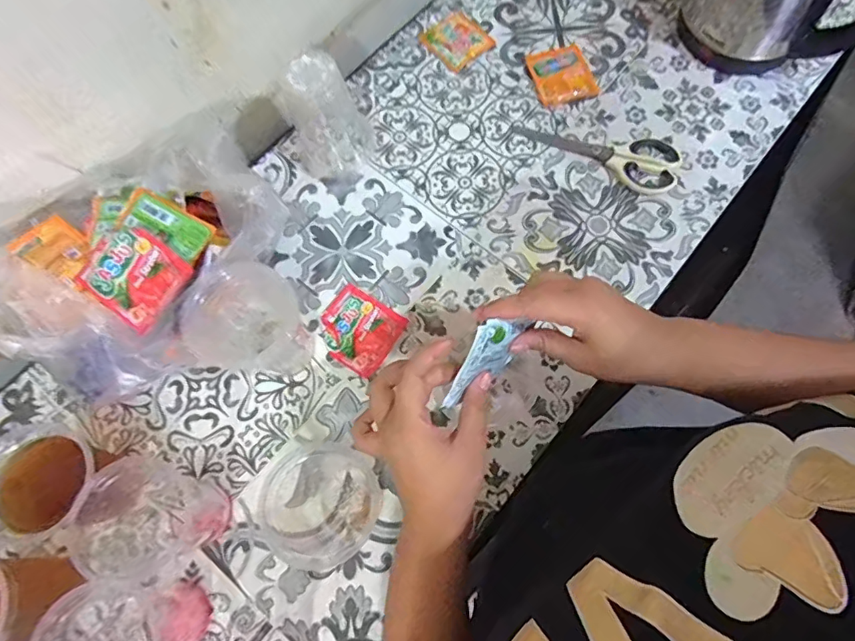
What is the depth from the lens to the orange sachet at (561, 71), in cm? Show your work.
Edge pixels: (533, 83), (590, 69)
True size across the view ≈ 7.3 cm
Size in the image = √((590 − 533)² + (83 − 69)²) = 59 px
Focal length ≈ 520 px
Depth = focal length × true size / size in the image = 520 × 7.3 / 59 = 64.3 cm
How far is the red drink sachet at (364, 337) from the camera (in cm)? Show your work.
Edge pixels: (325, 308), (391, 352)
True size across the view ≈ 8.2 cm
Size in the image = √((391 − 325)² + (352 − 308)²) = 79 px
Depth = focal length × true size / size in the image = 520 × 8.2 / 79 = 54.0 cm
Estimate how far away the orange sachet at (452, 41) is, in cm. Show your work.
Edge pixels: (438, 21), (475, 59)
True size across the view ≈ 6.7 cm
Size in the image = √((475 − 438)² + (59 − 21)²) = 53 px
Depth = focal length × true size / size in the image = 520 × 6.7 / 53 = 65.7 cm
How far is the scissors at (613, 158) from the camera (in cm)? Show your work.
Edge pixels: (514, 132), (673, 148)
True size across the view ≈ 18.9 cm
Size in the image = √((673 − 514)² + (148 − 132)²) = 160 px
Depth = focal length × true size / size in the image = 520 × 18.9 / 160 = 61.4 cm
